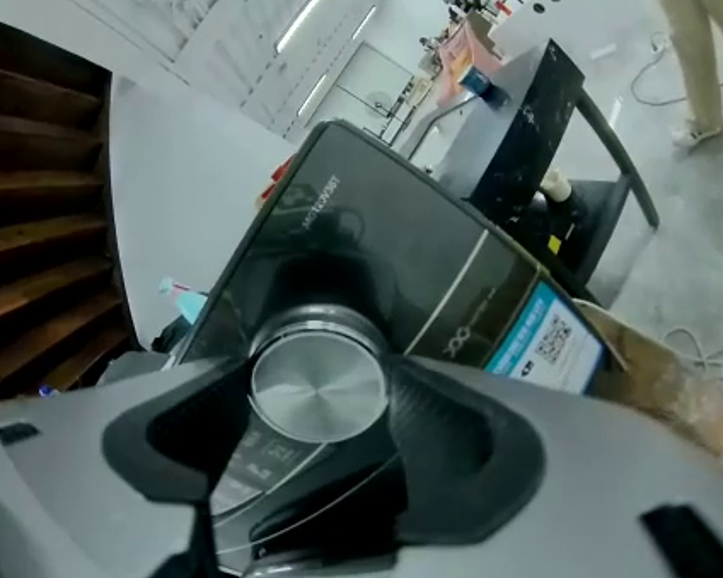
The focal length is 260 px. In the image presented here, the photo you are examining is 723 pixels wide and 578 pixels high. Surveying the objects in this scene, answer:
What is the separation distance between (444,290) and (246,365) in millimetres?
97

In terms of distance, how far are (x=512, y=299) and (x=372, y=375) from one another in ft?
0.265

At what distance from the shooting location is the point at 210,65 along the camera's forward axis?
5.860 feet

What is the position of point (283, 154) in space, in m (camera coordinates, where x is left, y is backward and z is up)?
(0.603, -1.784, 1.062)

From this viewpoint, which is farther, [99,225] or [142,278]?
[142,278]

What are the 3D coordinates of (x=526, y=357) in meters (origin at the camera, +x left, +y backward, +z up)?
(-0.095, -0.143, -0.042)

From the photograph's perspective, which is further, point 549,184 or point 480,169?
point 549,184

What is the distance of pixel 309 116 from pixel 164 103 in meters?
5.438

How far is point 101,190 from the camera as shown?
105.7 centimetres

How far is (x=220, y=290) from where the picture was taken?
110 millimetres

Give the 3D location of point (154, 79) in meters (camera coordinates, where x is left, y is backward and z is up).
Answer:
(1.448, -1.051, 1.432)

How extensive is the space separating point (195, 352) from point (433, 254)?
0.417 ft

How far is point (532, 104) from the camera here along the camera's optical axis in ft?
1.504

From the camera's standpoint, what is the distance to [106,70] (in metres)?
0.764

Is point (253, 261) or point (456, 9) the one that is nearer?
point (253, 261)

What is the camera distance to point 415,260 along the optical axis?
11.8 cm

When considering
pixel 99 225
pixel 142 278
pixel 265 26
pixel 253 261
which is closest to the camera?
pixel 253 261

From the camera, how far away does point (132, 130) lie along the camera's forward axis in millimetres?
1038

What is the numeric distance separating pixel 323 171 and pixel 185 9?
2655mm

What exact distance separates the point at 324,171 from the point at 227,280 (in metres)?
0.067

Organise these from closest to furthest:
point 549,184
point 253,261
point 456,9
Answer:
point 253,261 → point 549,184 → point 456,9

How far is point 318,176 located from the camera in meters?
0.102

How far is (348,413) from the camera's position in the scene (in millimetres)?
115
